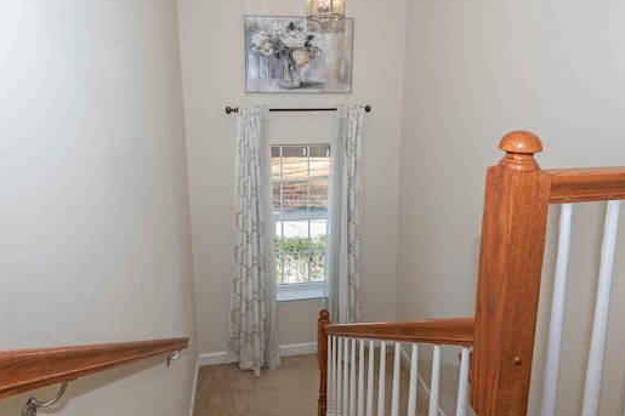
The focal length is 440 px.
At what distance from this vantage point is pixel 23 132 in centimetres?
99

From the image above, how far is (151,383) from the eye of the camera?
2.13m

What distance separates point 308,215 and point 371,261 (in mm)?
770

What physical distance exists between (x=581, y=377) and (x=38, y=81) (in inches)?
90.9

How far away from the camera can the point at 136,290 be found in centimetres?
192

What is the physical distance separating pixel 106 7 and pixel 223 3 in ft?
7.34

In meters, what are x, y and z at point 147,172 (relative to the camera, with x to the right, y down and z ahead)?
(-0.84, -0.18, 2.22)

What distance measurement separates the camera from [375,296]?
177 inches

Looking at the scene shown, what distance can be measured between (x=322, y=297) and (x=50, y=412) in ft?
11.2

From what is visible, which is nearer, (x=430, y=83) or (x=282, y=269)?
(x=430, y=83)

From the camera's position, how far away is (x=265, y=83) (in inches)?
150

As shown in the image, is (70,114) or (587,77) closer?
(70,114)

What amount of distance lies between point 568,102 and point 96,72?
2008mm

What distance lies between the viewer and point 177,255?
10.0 feet

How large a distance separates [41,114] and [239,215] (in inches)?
112

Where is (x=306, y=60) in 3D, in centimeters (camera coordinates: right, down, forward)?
(-6, -129, 385)

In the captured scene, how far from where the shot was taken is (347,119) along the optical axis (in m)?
3.97

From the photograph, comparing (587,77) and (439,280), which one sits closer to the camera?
(587,77)

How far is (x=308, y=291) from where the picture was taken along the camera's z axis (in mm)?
4469

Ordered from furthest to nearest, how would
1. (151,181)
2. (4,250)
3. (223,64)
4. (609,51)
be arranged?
(223,64) > (151,181) > (609,51) > (4,250)

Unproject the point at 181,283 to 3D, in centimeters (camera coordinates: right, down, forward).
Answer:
(-95, 54, 318)

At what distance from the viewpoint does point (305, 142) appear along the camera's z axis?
4033 millimetres

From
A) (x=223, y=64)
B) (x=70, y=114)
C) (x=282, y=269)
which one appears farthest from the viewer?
(x=282, y=269)
